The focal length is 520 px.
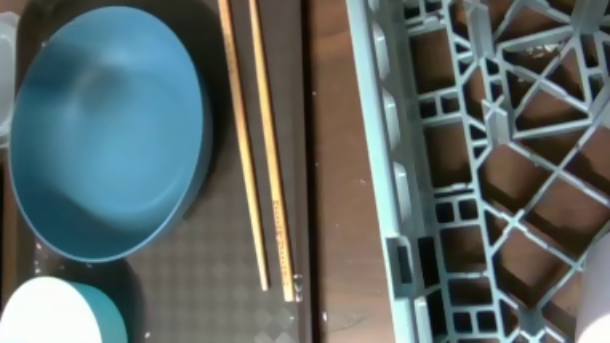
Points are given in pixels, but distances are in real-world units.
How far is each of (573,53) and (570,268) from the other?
0.401 feet

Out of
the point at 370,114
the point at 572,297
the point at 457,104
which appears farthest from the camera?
the point at 457,104

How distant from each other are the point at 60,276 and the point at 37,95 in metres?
0.165

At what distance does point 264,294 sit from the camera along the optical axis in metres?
0.378

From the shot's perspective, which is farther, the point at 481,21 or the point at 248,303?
the point at 248,303

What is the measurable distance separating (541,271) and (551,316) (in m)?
0.026

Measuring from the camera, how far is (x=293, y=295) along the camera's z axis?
368mm

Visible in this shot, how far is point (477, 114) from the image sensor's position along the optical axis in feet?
1.098

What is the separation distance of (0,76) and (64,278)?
8.22 inches

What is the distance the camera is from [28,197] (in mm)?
422

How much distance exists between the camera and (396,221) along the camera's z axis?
0.837 ft

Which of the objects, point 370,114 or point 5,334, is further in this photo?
point 5,334

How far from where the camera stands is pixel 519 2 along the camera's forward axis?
32.3 centimetres

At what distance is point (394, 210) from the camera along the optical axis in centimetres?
25.6

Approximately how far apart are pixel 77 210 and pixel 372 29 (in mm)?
303

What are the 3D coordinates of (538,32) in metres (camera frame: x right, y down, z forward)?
(0.134, -0.079, 0.320)

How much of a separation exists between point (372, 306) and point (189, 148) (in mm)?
185

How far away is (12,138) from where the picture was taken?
16.95 inches

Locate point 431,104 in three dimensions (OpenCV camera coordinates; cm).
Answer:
(7.9, -4.2, 34.5)

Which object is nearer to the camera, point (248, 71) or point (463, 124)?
point (463, 124)

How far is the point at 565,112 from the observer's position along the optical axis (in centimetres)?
31.7

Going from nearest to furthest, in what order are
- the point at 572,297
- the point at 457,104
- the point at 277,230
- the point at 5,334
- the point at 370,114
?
1. the point at 370,114
2. the point at 572,297
3. the point at 457,104
4. the point at 277,230
5. the point at 5,334

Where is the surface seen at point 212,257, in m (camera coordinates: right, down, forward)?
(-0.073, 0.067, 0.398)
